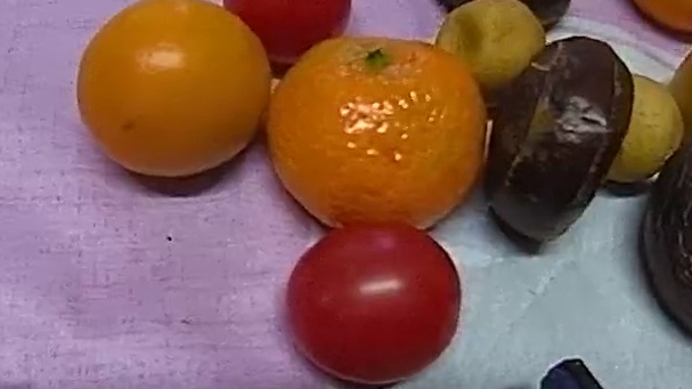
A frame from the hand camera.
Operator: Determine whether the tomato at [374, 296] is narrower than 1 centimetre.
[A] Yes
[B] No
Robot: B
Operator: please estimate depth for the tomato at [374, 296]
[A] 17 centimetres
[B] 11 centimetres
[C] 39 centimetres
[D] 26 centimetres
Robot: B
